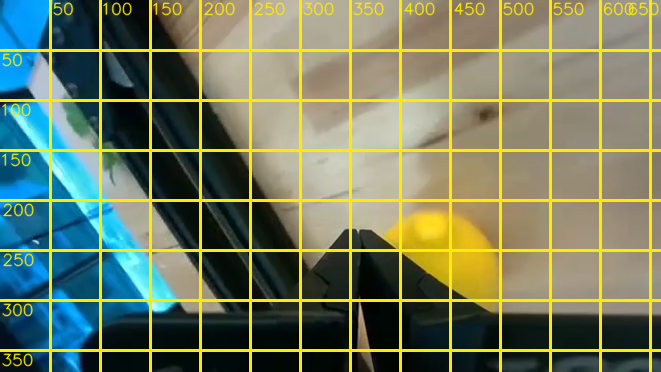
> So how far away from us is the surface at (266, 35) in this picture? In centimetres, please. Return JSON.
{"result_cm": 13.7}
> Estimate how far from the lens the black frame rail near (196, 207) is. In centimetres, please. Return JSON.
{"result_cm": 20.7}
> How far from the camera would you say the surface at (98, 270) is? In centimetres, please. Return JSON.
{"result_cm": 221.6}
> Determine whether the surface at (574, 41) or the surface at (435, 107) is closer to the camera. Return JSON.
{"result": "surface at (574, 41)"}
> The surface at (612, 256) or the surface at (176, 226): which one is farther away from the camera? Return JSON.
{"result": "surface at (176, 226)"}
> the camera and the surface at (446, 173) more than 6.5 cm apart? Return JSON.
{"result": true}
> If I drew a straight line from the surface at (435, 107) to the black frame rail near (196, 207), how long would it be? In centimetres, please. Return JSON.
{"result_cm": 15.6}
